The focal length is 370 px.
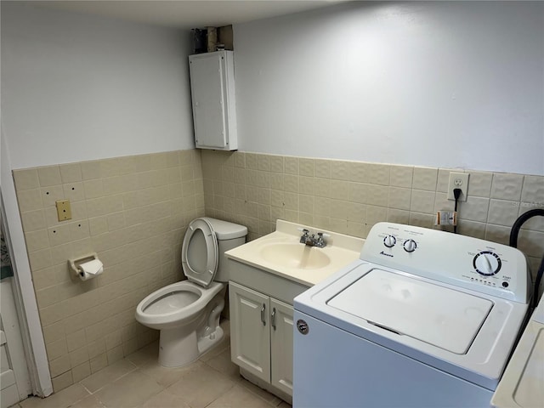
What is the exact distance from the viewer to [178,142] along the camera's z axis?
2.49 metres

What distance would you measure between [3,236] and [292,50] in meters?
1.76

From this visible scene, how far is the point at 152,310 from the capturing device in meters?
2.27

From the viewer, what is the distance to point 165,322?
82.0 inches

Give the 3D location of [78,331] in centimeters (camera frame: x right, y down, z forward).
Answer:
(-112, 73, 214)

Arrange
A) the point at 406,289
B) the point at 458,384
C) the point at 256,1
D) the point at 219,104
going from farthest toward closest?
the point at 219,104
the point at 256,1
the point at 406,289
the point at 458,384

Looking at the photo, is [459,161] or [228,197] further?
[228,197]

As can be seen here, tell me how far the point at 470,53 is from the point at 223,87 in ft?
4.43

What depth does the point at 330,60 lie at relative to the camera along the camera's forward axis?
188cm

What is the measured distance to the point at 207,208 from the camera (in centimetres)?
273

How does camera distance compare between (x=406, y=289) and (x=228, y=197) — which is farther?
(x=228, y=197)

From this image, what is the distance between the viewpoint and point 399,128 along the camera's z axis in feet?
5.67

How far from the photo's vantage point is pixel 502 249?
139 centimetres

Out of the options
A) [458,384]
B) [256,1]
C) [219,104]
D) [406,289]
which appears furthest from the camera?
[219,104]

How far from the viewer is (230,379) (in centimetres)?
218

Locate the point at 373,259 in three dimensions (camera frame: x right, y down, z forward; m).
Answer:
(0.45, 0.25, 1.65)

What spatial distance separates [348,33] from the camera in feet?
5.89

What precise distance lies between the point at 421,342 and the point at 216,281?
1539mm

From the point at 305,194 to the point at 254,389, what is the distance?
3.75 ft

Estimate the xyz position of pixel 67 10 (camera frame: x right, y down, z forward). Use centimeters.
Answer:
(-102, -97, 186)

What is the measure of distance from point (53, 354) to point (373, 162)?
2.00 meters

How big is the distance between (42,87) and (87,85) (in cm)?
22

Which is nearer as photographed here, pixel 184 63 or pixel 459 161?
pixel 459 161
